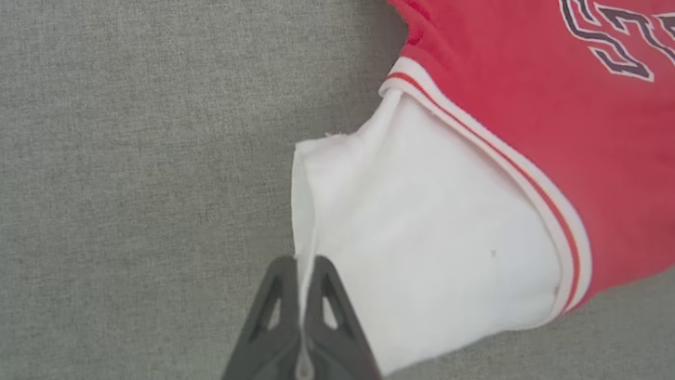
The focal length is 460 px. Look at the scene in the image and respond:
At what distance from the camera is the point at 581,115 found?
7.75 inches

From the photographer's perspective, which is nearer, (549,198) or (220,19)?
(549,198)

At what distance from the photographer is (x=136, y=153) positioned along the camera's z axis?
7.73 inches

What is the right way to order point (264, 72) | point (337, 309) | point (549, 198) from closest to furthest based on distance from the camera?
1. point (337, 309)
2. point (549, 198)
3. point (264, 72)

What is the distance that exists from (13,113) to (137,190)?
6.8 centimetres

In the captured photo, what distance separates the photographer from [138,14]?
0.21 metres

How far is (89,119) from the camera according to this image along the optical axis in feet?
0.65

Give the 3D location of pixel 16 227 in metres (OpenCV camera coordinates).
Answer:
(-0.137, 0.016, 0.184)

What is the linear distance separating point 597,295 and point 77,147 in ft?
0.81

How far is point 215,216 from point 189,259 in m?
0.02

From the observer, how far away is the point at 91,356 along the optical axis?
0.18m

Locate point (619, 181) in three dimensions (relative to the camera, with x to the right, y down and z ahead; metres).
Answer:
(0.116, -0.004, 0.192)

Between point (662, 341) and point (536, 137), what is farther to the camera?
point (662, 341)

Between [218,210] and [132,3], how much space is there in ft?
0.36

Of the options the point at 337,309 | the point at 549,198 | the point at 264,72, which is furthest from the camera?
the point at 264,72

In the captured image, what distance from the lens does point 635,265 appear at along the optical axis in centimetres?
19.7

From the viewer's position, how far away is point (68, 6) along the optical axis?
0.682 feet

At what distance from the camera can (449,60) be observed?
7.64 inches

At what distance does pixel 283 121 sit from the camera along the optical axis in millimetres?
208

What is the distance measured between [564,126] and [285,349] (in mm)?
167

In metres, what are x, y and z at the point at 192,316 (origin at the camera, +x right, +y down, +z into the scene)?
(-0.061, 0.053, 0.189)

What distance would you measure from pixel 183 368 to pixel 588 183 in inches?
7.18

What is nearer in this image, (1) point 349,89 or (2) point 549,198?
(2) point 549,198
